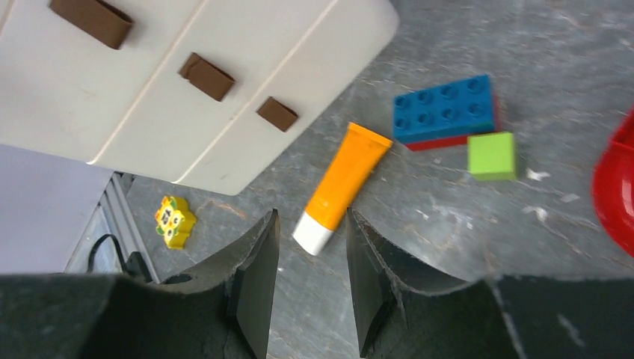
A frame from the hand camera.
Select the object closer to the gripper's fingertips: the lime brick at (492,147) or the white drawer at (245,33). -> the lime brick
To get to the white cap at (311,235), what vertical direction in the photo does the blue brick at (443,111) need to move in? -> down
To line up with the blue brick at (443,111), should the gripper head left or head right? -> right
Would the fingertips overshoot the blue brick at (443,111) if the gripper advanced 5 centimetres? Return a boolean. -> false
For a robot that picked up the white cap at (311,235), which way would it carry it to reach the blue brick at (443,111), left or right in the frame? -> right
